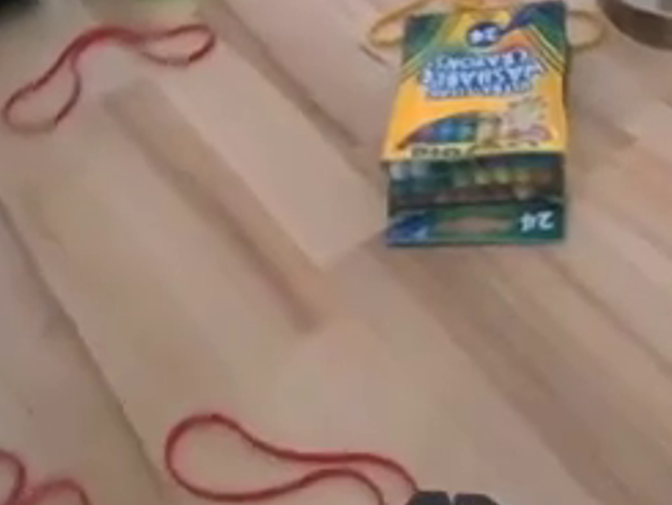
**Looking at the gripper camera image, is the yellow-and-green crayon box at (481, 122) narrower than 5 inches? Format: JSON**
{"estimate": true}

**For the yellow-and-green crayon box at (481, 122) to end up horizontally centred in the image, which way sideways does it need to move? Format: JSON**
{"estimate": "left"}

